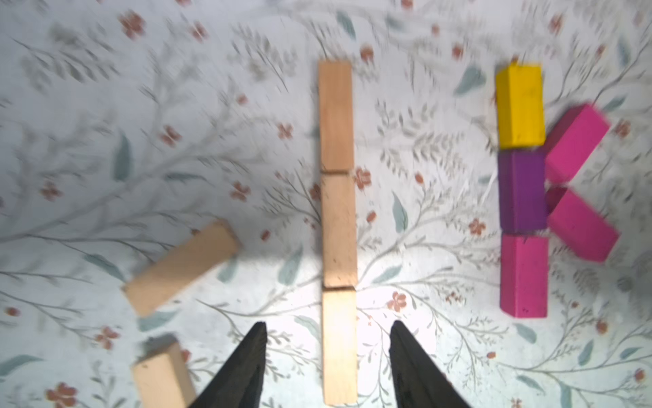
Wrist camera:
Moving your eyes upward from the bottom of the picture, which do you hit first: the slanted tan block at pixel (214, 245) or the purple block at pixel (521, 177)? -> The slanted tan block
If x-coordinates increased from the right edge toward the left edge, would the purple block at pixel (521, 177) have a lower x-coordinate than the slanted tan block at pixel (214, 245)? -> Yes
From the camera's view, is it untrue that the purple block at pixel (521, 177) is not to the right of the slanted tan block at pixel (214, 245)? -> Yes
